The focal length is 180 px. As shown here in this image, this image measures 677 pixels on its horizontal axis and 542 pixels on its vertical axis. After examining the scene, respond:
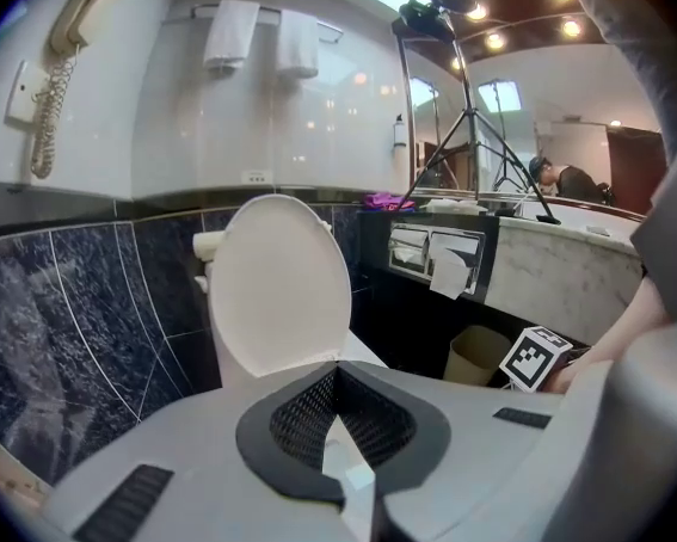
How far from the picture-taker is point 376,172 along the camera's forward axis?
75.4 cm

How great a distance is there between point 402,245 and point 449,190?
1.832 feet

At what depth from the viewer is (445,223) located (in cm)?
45.1

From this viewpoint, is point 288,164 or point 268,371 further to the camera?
point 288,164

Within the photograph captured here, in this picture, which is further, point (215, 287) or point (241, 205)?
point (241, 205)

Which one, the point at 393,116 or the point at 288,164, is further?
the point at 393,116

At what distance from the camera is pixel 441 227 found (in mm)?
465

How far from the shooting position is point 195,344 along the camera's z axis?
535 millimetres

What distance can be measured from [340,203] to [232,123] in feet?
1.59

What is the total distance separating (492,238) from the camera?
35.4 cm

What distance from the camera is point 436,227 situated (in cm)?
47.9

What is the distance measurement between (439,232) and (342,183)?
1.388 feet

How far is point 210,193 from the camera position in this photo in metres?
0.46

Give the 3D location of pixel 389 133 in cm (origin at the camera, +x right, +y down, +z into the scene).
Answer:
(25.1, -66.7, 73.2)

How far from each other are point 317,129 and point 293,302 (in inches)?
24.54

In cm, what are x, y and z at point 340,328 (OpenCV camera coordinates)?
(0.7, 16.8, 50.9)

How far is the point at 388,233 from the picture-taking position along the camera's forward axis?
0.64 meters

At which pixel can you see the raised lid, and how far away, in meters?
(278, 284), 0.424 meters
